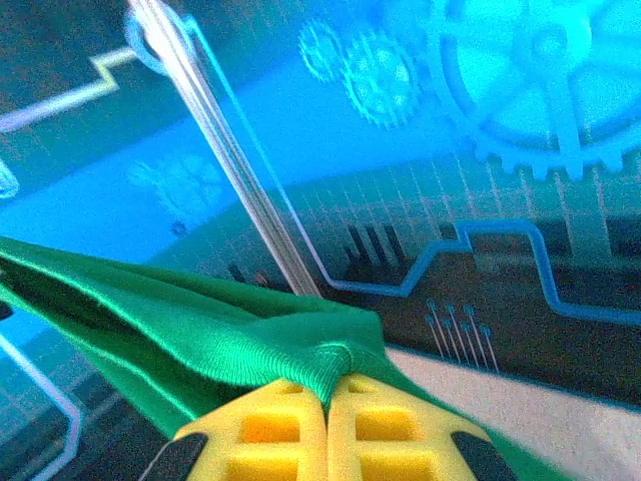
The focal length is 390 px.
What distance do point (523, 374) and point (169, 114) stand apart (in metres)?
0.796

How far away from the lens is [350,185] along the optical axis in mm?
676

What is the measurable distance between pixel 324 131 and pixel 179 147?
31.2 cm

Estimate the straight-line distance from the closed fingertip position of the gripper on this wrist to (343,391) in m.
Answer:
0.016

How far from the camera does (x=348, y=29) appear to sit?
0.510m

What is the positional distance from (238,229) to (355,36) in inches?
18.84

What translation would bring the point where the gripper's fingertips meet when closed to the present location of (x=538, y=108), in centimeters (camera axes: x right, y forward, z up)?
(23.0, 32.2, 18.0)

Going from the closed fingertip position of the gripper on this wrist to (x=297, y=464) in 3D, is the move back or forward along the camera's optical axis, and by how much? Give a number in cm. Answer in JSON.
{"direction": "back", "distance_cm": 3.7}

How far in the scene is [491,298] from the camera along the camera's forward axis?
1.992 feet

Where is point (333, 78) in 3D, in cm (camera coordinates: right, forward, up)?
(1.6, 57.1, 24.2)

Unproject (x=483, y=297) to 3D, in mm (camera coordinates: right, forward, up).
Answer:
(254, 617, -83)

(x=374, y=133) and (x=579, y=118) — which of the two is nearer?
(x=579, y=118)

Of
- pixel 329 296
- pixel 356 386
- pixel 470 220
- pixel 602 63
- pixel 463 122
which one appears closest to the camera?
pixel 356 386

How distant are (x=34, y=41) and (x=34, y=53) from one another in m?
0.019

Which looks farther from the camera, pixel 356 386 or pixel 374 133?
pixel 374 133

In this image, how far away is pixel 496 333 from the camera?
0.642 meters

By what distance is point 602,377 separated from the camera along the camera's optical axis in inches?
21.72

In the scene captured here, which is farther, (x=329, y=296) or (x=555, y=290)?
(x=329, y=296)

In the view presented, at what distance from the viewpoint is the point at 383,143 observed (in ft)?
1.903

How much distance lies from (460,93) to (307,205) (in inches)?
15.47

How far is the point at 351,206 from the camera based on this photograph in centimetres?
70.6

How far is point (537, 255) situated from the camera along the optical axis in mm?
514

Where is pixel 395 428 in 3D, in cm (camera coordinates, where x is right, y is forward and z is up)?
(1.3, 7.2, -3.4)

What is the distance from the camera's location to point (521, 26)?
0.384 m

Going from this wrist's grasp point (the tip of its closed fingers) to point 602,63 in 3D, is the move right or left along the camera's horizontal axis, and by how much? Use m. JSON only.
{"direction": "right", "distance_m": 0.258}

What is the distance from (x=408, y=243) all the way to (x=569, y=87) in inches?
13.01

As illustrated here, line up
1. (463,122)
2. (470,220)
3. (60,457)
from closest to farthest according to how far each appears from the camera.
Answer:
(463,122) → (470,220) → (60,457)
